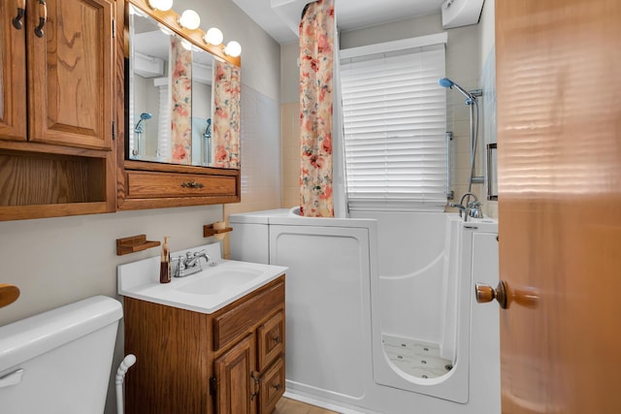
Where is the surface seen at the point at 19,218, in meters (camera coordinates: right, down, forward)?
(-0.81, 0.03, 0.87)

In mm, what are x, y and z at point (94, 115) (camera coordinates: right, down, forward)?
(-729, -308, 1047)

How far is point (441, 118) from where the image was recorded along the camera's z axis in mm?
2291

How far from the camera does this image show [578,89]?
1.12 ft

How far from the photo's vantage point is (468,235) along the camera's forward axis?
1498 millimetres

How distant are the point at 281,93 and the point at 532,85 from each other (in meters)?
2.45

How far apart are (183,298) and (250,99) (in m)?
1.57

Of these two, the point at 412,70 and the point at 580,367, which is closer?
the point at 580,367

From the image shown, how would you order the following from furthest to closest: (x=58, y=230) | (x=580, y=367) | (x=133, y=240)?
(x=133, y=240)
(x=58, y=230)
(x=580, y=367)

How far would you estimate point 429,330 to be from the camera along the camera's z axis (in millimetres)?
2242

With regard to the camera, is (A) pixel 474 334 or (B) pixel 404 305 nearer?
(A) pixel 474 334

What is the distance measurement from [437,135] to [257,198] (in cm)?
143

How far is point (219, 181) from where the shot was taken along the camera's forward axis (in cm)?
173

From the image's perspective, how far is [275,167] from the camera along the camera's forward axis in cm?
262

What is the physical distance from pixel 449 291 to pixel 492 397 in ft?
1.94

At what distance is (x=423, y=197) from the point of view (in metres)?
2.35

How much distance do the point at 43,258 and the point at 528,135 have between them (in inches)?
56.1

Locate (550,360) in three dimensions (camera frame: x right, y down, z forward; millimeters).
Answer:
(336, 214, 433)

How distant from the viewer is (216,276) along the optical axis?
1.64 metres

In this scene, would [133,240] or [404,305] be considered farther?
[404,305]

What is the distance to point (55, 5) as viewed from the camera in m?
0.93

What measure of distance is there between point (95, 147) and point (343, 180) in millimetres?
1301

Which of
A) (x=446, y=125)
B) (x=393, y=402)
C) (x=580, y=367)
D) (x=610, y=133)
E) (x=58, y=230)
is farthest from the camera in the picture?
(x=446, y=125)
